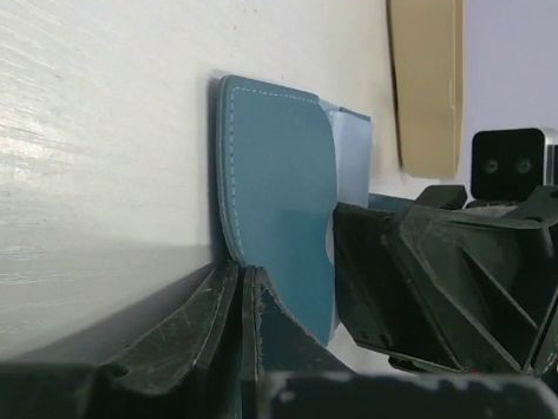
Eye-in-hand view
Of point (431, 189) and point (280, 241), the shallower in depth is point (280, 241).
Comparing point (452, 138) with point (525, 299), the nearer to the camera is point (525, 299).
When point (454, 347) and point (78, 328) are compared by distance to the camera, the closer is point (78, 328).
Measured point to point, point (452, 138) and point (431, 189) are 12.7 cm apart.
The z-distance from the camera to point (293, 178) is 17.3 cm.
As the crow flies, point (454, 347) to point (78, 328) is 14.5 cm.
